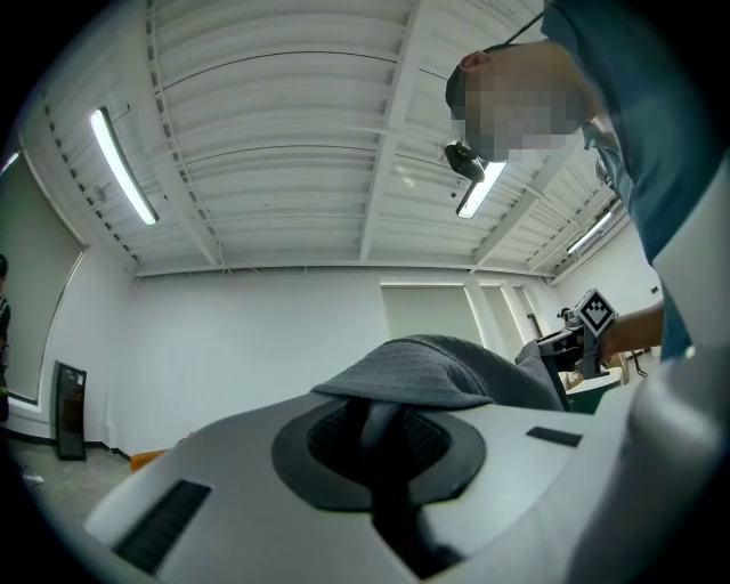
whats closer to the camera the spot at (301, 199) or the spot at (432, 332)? the spot at (301, 199)
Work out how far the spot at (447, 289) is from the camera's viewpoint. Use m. 2.68 m
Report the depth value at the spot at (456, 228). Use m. 2.10 m
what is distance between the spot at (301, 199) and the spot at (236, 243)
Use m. 1.07 m
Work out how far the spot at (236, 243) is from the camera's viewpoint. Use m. 1.80 m
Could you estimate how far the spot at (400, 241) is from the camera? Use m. 2.20 m
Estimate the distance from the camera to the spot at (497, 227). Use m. 2.08 m
